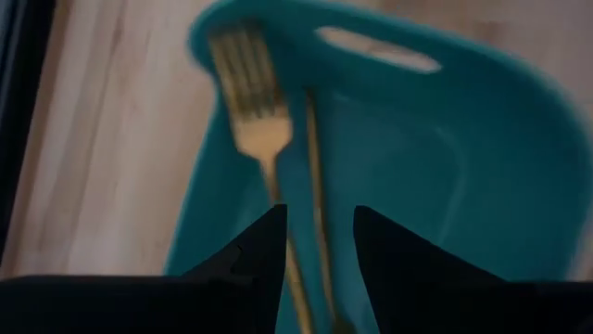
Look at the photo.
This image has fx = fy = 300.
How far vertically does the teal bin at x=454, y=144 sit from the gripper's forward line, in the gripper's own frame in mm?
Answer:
up: 14 mm
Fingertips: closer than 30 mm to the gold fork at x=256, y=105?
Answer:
nope
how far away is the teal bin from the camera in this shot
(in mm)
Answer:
158 mm
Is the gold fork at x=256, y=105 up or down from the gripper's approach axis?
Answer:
up
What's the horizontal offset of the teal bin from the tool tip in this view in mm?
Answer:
right: 72 mm
